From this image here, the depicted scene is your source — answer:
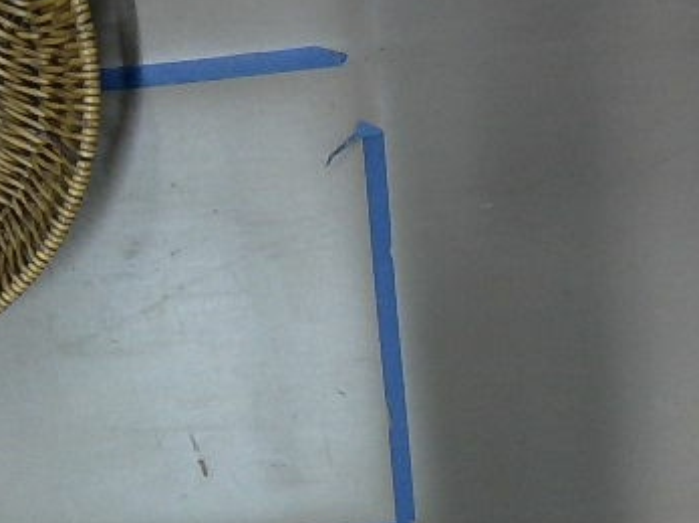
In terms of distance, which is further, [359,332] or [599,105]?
[359,332]

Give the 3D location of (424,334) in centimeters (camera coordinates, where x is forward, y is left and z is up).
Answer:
(46.4, -3.7, -3.6)

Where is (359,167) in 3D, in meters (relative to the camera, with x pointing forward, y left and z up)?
(0.446, -0.005, 0.044)

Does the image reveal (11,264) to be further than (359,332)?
No

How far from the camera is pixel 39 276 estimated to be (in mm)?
425

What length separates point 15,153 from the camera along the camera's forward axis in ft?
1.460

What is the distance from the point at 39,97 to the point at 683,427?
1.149ft

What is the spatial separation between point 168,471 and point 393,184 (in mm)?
190

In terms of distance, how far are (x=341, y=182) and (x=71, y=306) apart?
14.7 cm

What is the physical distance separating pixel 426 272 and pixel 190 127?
0.130m

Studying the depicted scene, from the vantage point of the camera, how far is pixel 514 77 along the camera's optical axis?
43.5cm

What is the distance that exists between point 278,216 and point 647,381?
0.200 metres

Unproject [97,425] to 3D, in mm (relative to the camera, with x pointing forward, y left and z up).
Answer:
(480, 129, -84)

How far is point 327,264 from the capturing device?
0.457 m

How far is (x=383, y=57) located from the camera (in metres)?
0.435

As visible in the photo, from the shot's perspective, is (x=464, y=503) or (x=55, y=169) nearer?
(x=55, y=169)

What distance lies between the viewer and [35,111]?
1.440 feet

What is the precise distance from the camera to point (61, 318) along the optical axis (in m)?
0.468

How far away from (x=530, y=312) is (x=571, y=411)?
0.186 feet

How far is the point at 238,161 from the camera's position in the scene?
44.8 cm

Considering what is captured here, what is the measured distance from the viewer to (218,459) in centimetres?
48.2
